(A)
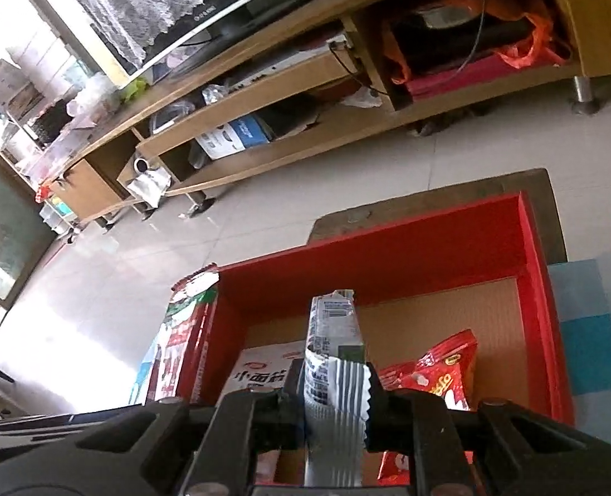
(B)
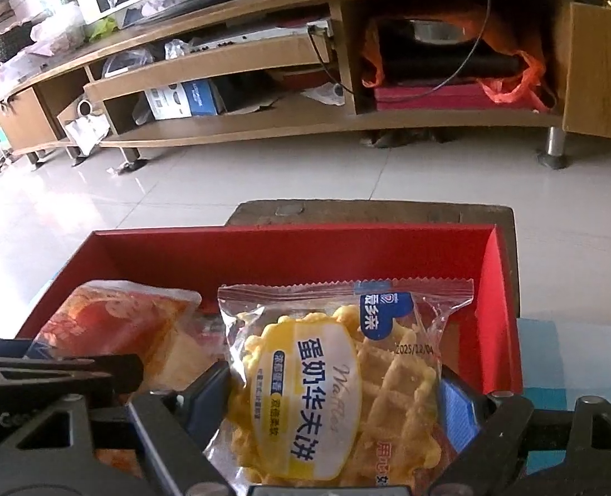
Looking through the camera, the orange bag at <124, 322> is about 0.20 metres away.
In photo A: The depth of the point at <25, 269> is 2.28 metres.
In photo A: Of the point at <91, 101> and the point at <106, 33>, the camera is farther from the point at <91, 101>.
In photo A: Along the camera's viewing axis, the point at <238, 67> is 0.89 metres out.
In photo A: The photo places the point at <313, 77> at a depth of 0.76 metres.
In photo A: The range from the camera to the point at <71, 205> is 1.62 metres.
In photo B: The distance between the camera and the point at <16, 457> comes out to 0.05 metres.
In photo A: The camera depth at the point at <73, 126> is 1.25 metres.
